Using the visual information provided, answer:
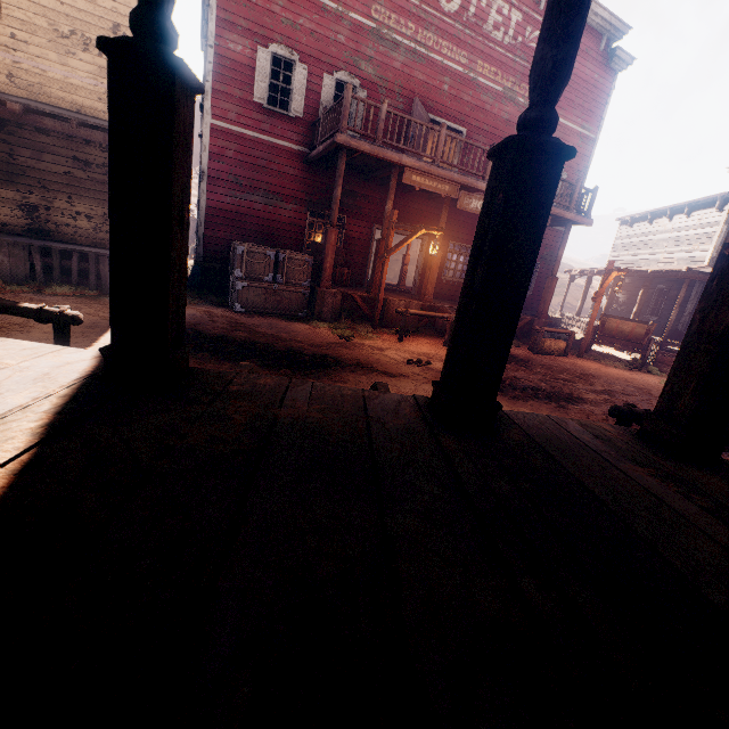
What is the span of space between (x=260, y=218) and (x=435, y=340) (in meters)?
6.94

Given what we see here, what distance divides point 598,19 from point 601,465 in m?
20.3

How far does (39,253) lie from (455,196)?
10822 millimetres

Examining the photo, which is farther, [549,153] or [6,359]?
[6,359]

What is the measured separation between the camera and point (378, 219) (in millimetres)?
13523

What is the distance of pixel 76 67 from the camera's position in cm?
908

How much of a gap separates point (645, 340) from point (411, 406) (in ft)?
44.9

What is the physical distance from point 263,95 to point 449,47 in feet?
22.5

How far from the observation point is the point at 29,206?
952 centimetres

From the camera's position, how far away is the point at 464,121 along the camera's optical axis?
538 inches

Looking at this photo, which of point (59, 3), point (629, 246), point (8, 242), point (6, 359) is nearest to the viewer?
point (6, 359)

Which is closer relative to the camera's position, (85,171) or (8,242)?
(8,242)

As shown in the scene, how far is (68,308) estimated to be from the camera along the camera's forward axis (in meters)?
3.80

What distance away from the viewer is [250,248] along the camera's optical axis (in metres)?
9.65

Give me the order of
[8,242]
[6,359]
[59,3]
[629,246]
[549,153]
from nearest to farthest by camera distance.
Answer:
[549,153] < [6,359] < [8,242] < [59,3] < [629,246]

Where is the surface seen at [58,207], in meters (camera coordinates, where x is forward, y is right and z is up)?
(9.75, -8.18, 4.19)

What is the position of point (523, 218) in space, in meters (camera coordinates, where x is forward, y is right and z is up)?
(1.98, 0.86, 0.80)

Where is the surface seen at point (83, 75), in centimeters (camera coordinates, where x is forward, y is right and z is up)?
(917, -707, 727)

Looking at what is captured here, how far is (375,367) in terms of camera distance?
23.2 feet

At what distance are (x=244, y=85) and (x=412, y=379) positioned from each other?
10279 millimetres

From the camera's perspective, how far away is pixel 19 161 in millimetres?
9180

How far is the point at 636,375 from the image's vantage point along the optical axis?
11500 millimetres
